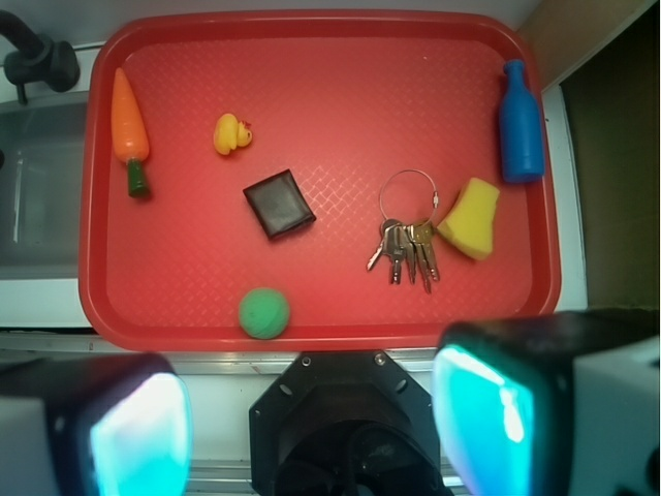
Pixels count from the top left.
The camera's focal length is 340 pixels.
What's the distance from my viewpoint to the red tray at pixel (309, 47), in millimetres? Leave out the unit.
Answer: 318
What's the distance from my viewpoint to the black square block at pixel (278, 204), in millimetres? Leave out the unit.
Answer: 278
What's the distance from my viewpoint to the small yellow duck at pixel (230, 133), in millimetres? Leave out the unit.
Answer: 290
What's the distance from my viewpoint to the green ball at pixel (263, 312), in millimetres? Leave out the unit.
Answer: 268
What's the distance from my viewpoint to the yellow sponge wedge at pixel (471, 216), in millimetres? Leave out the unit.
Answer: 293
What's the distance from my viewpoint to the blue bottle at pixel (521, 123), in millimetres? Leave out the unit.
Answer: 293
